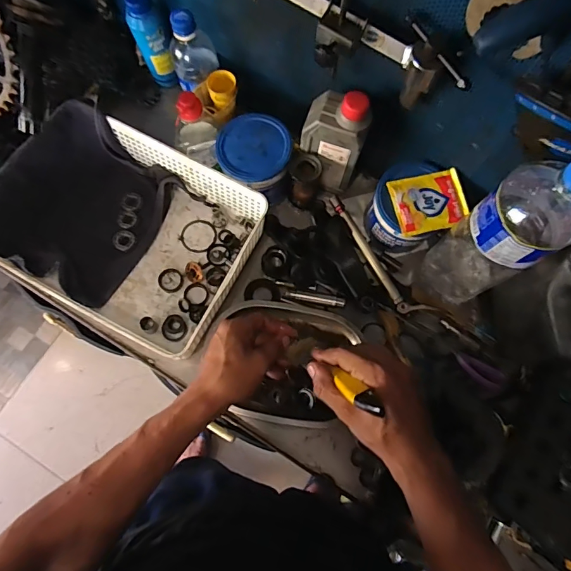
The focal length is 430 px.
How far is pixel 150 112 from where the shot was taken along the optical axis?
0.693 metres

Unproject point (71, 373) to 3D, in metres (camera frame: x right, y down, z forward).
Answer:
(-0.701, 0.290, 1.406)

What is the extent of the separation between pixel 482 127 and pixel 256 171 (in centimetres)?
28.1

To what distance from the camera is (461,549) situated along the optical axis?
364mm

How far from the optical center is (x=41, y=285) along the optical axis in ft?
1.708

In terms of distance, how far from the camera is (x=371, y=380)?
40.8 cm

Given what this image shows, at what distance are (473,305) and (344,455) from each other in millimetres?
293

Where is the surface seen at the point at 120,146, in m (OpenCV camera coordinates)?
(-0.243, -0.205, 0.632)

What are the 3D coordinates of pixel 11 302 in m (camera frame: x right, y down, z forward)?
(-0.917, 0.058, 1.436)

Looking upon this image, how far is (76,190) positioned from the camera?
629mm

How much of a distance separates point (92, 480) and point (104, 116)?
0.467 meters

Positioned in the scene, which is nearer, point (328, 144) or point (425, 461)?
point (425, 461)

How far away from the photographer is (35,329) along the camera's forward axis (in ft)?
4.665

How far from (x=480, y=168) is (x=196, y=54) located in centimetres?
41.5

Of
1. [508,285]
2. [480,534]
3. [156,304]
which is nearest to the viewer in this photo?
[480,534]

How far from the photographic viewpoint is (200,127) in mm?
576

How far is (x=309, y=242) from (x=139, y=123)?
0.341 m

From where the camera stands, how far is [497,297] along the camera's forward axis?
0.581 meters

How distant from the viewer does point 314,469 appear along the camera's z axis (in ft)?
1.817

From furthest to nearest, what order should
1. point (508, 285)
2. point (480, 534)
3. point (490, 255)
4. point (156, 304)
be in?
point (156, 304)
point (508, 285)
point (490, 255)
point (480, 534)

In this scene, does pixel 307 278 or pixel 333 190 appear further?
pixel 333 190

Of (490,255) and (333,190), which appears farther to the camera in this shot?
(333,190)

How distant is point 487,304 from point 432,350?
0.340 ft
